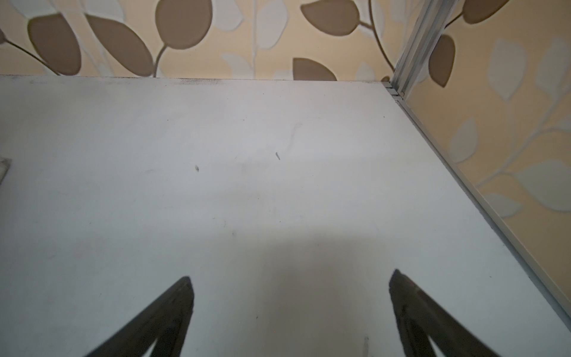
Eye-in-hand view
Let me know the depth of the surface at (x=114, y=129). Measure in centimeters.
I'd estimate 27.6 centimeters.
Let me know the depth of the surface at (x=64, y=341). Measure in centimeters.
I'd estimate 13.7 centimeters.
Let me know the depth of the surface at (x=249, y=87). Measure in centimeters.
I'd estimate 38.3 centimeters.
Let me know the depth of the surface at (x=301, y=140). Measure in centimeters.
I'd estimate 29.0 centimeters.
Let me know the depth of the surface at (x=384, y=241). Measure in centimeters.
I'd estimate 20.1 centimeters.
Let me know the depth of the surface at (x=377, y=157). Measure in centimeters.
I'd estimate 28.2 centimeters.
